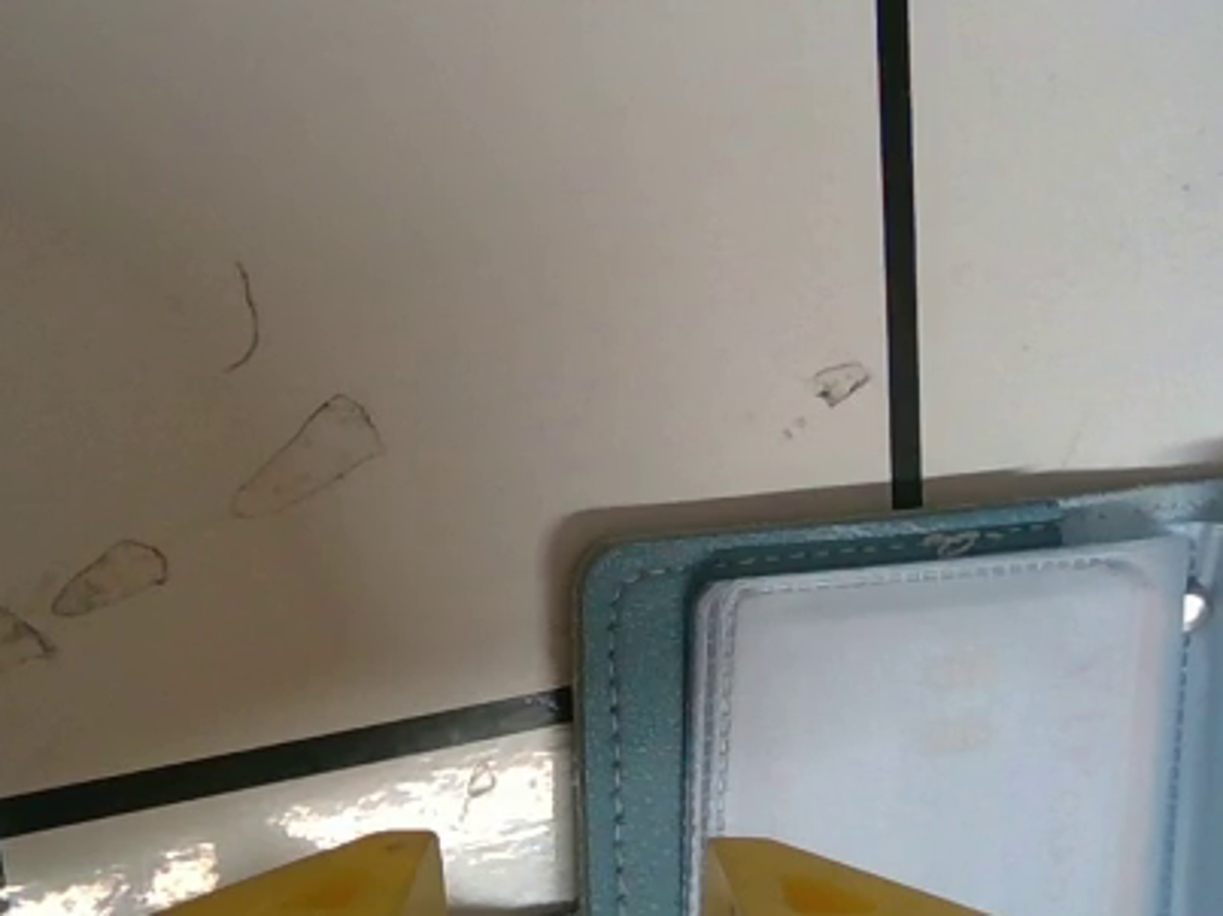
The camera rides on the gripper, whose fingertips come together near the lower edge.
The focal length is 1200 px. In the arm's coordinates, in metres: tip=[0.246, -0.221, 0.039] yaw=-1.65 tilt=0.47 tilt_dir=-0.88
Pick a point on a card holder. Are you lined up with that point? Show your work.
Card holder: pixel (638, 784)
Where the gripper would land: (466, 749)
Offset right in the picture ≈ 0.017 m
Offset up in the picture ≈ -0.005 m
Picture right, in the arm's axes = (cos(yaw), sin(yaw)) = (cos(-1.65), sin(-1.65)) = (-0.079, -0.997)
Picture up, in the arm's axes = (-sin(yaw), cos(yaw)) = (0.997, -0.079)
Move = offset right × picture right + offset up × picture up = 0.017 × (-0.079, -0.997) + (-0.005) × (0.997, -0.079) = (-0.006, -0.017) m
Goal = tip + move = (0.246, -0.221) + (-0.006, -0.017) = (0.240, -0.238) m
Distance to move = √((-0.006)² + (-0.017)²) = 0.018 m
Lined up (within 0.02 m)? 0.018 < 0.02, so yes
